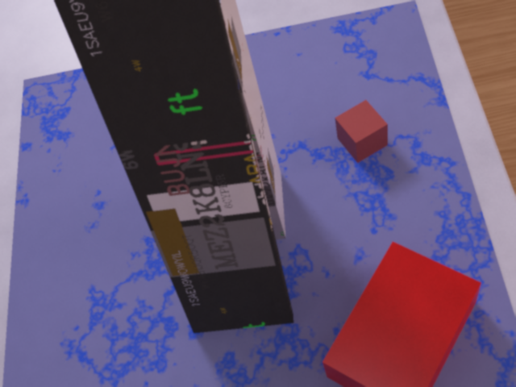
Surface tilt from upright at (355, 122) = 90 degrees
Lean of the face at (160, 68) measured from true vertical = 14 degrees
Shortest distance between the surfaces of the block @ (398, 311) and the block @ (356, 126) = 2.9 inches
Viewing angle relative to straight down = 31 degrees
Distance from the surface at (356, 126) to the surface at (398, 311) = 5.1 inches
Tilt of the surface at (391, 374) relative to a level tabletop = 0 degrees
